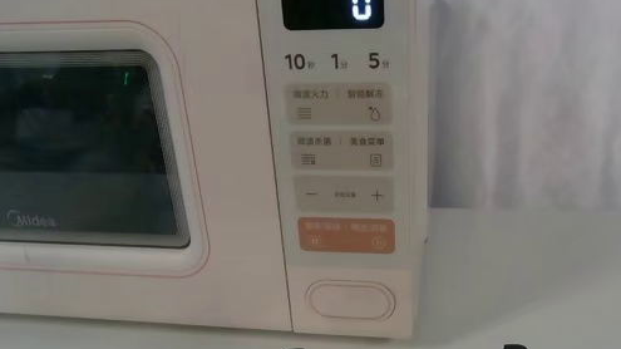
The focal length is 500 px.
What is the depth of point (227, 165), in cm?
29.1
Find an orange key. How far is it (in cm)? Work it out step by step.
Pixel: (345, 236)
Endpoints: (298, 234), (394, 236)
Size in pixels = √((394 − 298)² + (236 − 234)²) = 96 px
True size ≈ 5.8 cm
Distance from the camera = focal length × true size / size in pixels = 500 × 5.8 / 96 = 30.2 cm
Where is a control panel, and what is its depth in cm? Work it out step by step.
Pixel: (340, 144)
Endpoints: (272, 135), (416, 123)
Size in pixels = √((416 − 272)² + (135 − 123)²) = 144 px
True size ≈ 8.1 cm
Distance from the camera = focal length × true size / size in pixels = 500 × 8.1 / 144 = 28.1 cm
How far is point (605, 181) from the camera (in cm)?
60.7
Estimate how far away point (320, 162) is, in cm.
28.2
